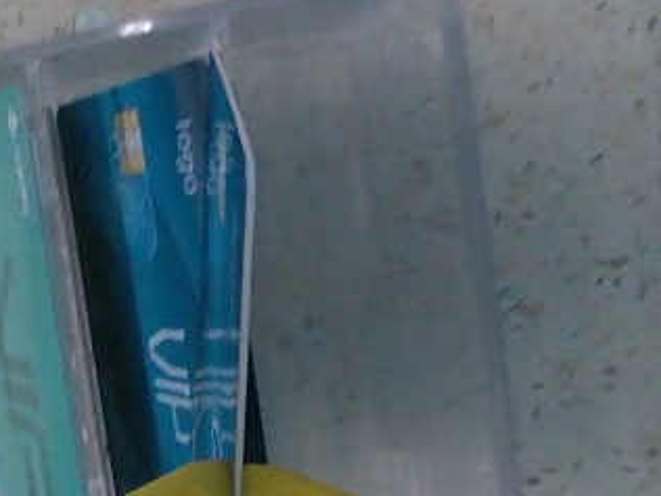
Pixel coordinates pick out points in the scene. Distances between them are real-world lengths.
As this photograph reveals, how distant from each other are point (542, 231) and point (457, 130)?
1.08 inches

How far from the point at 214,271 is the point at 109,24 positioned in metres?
0.082

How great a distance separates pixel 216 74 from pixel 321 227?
2.61 inches

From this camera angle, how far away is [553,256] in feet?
0.581

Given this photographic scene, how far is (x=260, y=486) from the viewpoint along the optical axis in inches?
3.32

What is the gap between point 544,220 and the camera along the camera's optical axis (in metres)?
0.176

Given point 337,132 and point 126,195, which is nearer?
point 126,195

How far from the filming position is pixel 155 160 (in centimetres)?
13.4

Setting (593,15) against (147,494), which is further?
(593,15)

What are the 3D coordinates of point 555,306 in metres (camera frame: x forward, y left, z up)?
(0.178, -0.046, -0.012)

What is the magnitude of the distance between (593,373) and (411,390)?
38 millimetres

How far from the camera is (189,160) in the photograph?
128mm

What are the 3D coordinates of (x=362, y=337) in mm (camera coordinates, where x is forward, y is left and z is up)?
(181, -7, -19)

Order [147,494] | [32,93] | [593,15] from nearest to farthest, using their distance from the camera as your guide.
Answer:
[147,494], [32,93], [593,15]

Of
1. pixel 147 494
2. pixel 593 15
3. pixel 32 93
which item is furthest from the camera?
pixel 593 15

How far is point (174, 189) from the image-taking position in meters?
0.132

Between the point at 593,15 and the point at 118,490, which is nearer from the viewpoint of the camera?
the point at 118,490

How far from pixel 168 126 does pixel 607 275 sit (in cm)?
9.8

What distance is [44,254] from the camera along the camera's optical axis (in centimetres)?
13.6

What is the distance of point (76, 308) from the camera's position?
5.40 inches

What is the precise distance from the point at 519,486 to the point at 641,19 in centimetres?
10.0

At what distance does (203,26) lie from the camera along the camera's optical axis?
0.121m

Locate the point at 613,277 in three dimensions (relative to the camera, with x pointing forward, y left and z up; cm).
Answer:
(17.7, -5.8, -0.6)
